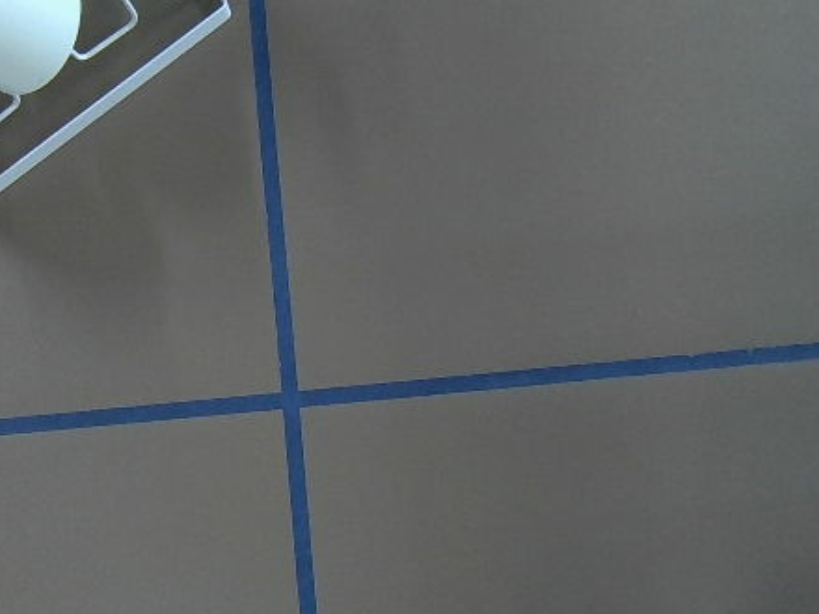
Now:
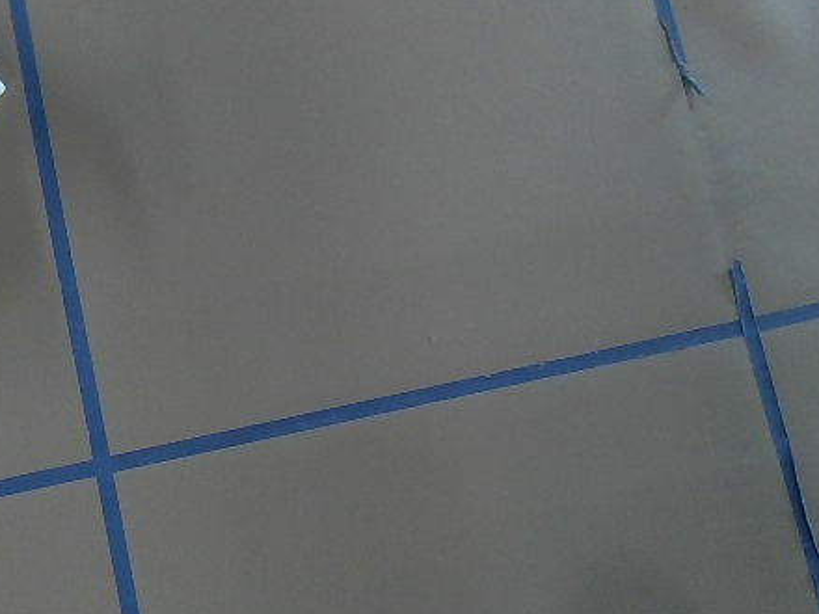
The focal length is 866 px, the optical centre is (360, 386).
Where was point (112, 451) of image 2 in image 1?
[301, 386]
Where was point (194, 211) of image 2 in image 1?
[406, 154]
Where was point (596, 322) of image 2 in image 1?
[814, 312]
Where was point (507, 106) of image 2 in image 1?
[744, 75]
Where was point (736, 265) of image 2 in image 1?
out of view
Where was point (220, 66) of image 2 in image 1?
[448, 7]
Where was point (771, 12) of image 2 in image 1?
out of view
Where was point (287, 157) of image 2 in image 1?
[506, 107]
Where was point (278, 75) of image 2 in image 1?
[506, 22]
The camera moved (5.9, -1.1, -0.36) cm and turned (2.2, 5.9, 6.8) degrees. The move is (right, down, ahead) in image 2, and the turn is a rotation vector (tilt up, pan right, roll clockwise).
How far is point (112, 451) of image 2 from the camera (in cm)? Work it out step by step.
Same point in image 1: (301, 386)
Lens distortion: small
Without the rotation = (301, 386) rotated by (-2.2, -5.9, -6.8) degrees = (213, 432)
Disparity in x = 213 - 112 = 101 px
Pixels from centre = 213 - 360 = -147 px
Depth = (focal length * move right - pixels from centre * move ahead) / disparity = (866 * 5.9 - (-147) * (-0.36)) / 101 = (5109.4 - 52.92) / 101 = 5056.48 / 101 = 50.1 cm
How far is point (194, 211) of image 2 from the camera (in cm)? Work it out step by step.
Same point in image 1: (406, 154)
Lens distortion: small
Without the rotation = (406, 154) rotated by (-2.2, -5.9, -6.8) degrees = (291, 190)
Disparity in x = 291 - 194 = 97 px
Pixels from centre = 291 - 360 = -69 px
Depth = (focal length * move right - pixels from centre * move ahead) / disparity = (866 * 5.9 - (-69) * (-0.36)) / 97 = (5109.4 - 24.84) / 97 = 5084.56 / 97 = 52.4 cm
